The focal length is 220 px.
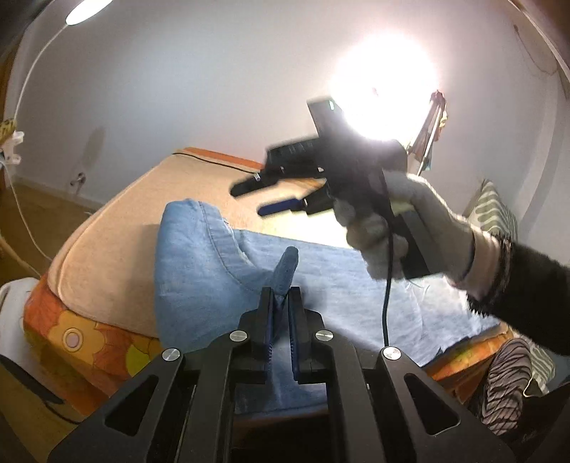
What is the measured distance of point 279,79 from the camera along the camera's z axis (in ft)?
1.64

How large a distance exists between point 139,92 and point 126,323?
0.67 metres

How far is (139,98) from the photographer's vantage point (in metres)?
0.47

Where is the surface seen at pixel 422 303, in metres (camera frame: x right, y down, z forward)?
(0.238, 0.115, 0.305)

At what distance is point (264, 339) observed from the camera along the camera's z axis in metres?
0.08

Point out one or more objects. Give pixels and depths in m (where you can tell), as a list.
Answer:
- beige cover (118, 256): 0.207 m
- pants (287, 267)

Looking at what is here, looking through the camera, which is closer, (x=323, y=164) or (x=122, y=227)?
(x=323, y=164)

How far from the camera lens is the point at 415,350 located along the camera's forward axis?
0.21 metres

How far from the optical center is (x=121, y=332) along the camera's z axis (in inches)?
5.53

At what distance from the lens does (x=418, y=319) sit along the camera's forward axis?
265 millimetres

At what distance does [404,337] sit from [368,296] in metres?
0.08

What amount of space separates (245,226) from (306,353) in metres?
0.27

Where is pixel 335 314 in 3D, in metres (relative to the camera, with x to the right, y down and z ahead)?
(0.059, 0.088, 0.231)

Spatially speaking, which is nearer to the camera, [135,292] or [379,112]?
[135,292]

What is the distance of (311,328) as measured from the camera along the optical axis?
0.286ft

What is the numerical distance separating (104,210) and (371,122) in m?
0.67

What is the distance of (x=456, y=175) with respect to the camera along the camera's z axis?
70.9cm
